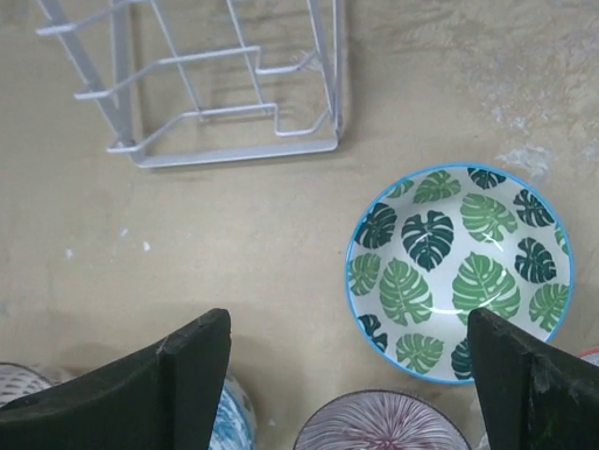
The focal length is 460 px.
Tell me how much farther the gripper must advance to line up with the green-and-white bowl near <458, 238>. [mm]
118 millimetres.
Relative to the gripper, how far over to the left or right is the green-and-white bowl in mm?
Right 69 millimetres.
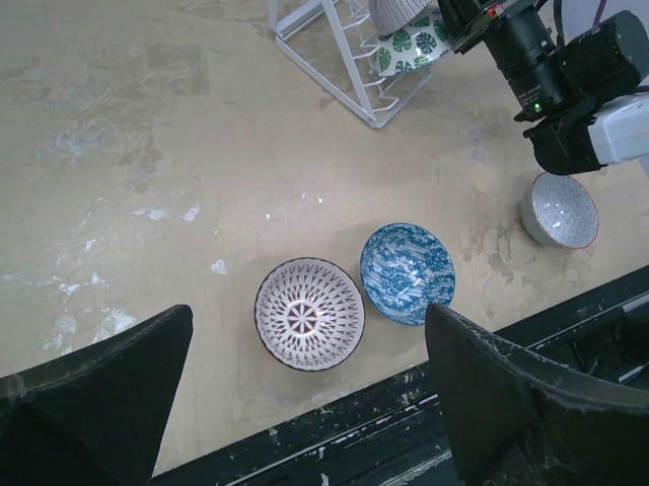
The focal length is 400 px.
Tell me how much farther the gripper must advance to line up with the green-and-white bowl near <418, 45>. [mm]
410 millimetres.
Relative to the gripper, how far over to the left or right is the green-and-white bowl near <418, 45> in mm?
Right 117 millimetres.
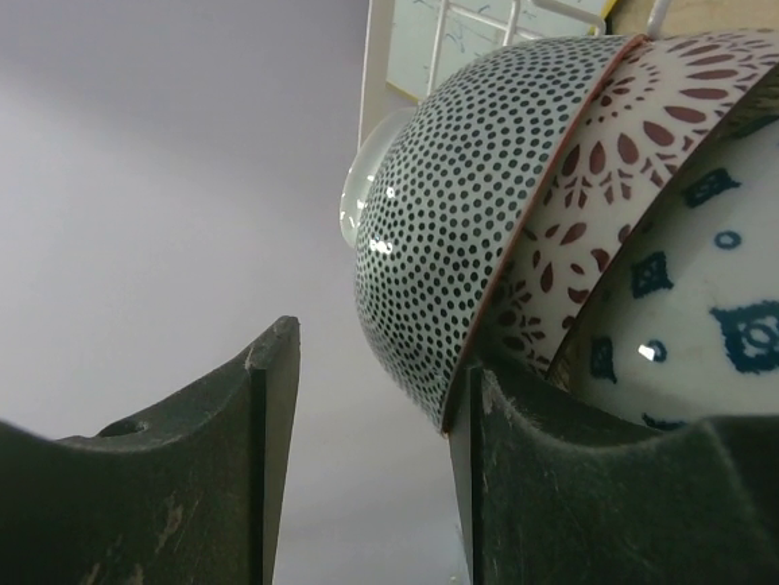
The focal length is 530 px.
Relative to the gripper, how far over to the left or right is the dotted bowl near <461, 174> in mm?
Right 20 millimetres.
